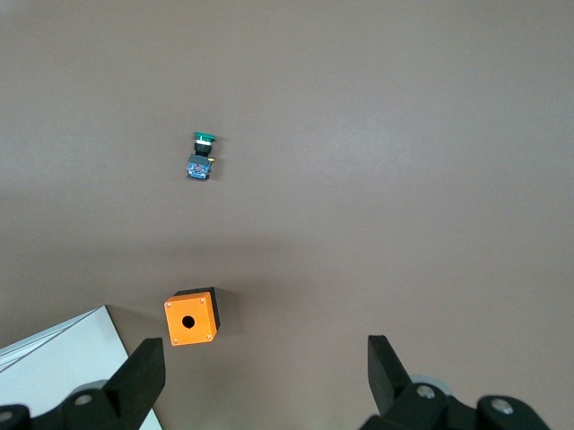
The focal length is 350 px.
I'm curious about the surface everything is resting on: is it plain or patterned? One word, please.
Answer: Plain
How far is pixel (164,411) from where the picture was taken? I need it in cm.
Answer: 67.5 centimetres
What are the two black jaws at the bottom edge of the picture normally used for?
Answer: Gripping and picking things up
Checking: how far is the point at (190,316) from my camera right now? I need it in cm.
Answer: 58.7 centimetres
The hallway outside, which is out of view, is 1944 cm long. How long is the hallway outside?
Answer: 1944 cm
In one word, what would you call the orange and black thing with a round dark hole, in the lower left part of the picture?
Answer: Box
